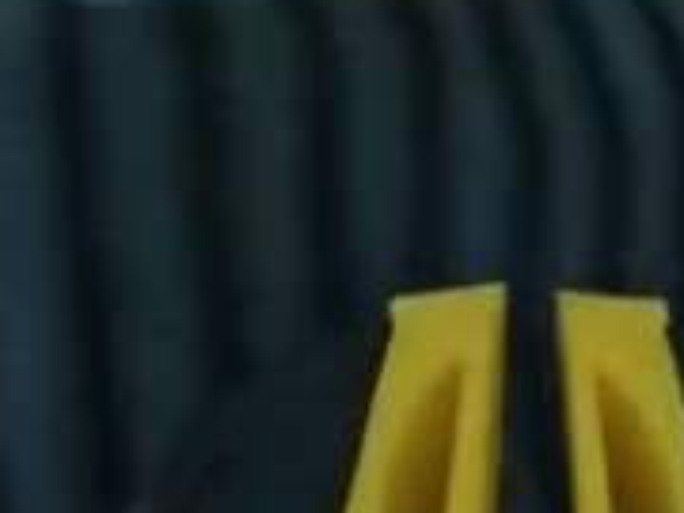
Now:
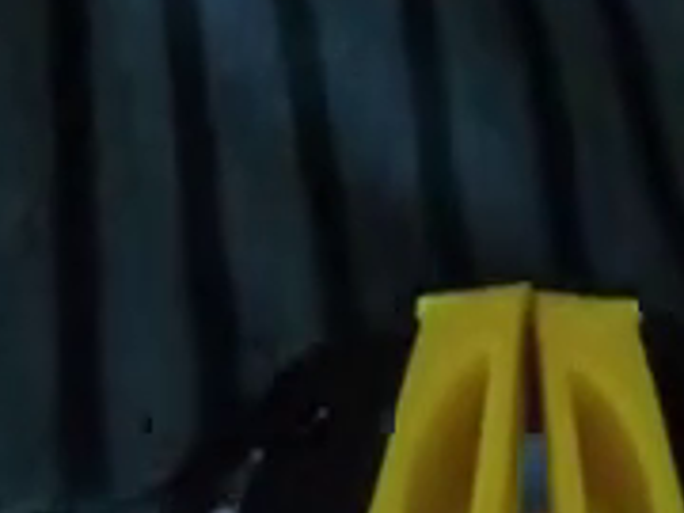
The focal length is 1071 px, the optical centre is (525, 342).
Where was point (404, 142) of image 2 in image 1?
out of view
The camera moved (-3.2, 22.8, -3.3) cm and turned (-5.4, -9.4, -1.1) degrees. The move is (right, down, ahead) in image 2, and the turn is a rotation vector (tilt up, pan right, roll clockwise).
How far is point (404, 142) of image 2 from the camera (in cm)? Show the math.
Same point in image 1: out of view, so can't triangulate
Estimated depth ≈ 27.4 cm
